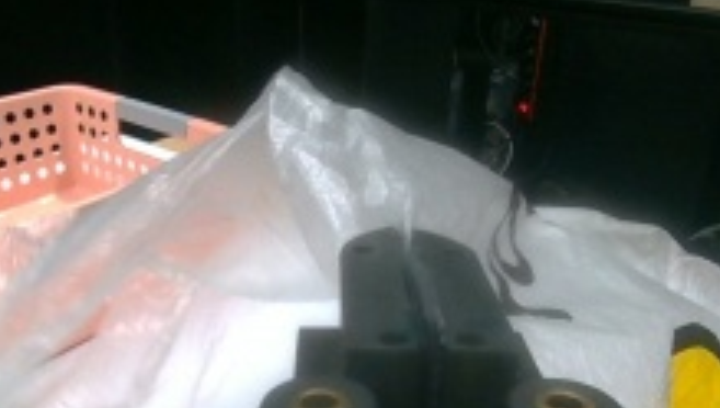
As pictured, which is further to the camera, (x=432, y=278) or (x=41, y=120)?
(x=41, y=120)

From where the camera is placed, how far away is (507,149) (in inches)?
79.79

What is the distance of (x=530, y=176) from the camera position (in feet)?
6.856

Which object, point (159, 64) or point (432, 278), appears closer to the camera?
point (432, 278)

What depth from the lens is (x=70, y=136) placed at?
0.557 meters

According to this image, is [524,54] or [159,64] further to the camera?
[524,54]

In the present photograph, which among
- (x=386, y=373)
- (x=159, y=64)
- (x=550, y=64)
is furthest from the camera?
(x=550, y=64)

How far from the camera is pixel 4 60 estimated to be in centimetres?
112.2

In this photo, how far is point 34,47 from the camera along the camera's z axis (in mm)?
1161

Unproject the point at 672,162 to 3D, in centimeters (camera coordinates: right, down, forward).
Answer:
(74.4, -9.5, 173.2)

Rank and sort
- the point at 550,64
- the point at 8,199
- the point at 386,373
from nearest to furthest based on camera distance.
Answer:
the point at 386,373
the point at 8,199
the point at 550,64

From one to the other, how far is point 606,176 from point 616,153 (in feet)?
0.224

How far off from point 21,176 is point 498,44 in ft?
5.429

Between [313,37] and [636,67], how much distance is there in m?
0.797

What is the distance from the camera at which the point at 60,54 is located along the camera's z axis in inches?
47.38

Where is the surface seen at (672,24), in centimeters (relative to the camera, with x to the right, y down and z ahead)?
(42.7, -24.3, 100.9)

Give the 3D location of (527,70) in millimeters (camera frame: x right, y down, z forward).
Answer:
(465, -366, 2039)

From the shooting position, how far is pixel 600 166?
6.255ft

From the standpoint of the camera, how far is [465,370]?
77 mm

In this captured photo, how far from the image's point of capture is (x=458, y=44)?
1.880 metres

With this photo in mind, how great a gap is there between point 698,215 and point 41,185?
1.547 metres

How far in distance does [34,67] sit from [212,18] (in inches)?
14.85

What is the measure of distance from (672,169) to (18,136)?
1565mm
